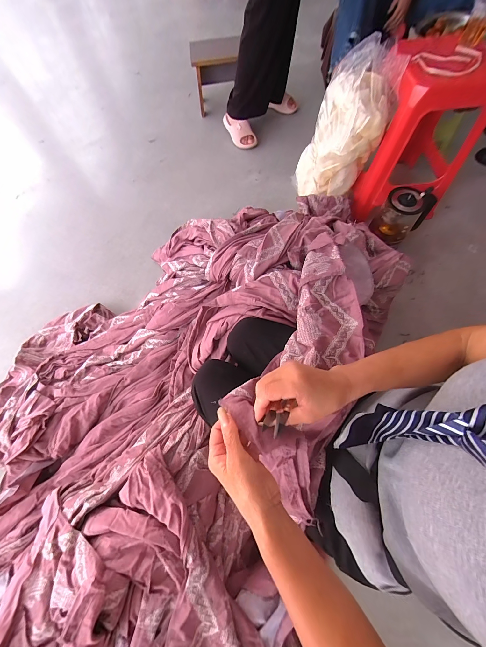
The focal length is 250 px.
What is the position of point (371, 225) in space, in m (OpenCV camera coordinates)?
(0.481, -0.369, 0.953)

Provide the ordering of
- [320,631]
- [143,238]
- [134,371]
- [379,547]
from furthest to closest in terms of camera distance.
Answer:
[143,238], [134,371], [379,547], [320,631]

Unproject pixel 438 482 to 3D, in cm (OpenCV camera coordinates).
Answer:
(16.4, 13.4, 21.4)

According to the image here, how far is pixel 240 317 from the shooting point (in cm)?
57.3

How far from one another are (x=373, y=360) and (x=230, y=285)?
444 mm

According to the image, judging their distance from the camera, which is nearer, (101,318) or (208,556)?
(208,556)

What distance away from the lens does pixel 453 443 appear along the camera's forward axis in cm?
22.3

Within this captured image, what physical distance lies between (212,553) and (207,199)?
1177 millimetres

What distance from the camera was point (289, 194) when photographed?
3.691 ft

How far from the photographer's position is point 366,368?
1.095ft

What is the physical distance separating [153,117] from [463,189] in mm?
1505

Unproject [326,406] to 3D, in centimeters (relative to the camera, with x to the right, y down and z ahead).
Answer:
(9.7, 9.8, 29.8)

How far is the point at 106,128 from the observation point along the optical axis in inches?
51.46

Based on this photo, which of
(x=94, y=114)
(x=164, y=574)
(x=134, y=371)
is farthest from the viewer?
(x=94, y=114)

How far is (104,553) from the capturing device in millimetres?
458

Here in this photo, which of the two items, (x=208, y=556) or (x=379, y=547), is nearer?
(x=379, y=547)

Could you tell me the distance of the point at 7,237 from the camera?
3.541 feet

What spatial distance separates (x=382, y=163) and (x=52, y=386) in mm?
1264

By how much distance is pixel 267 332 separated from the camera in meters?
0.55

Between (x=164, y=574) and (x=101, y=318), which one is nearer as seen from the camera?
(x=164, y=574)

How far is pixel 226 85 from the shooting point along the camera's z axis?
117.0 centimetres

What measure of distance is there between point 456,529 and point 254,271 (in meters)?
0.53

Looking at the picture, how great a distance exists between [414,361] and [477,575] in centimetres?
21.3
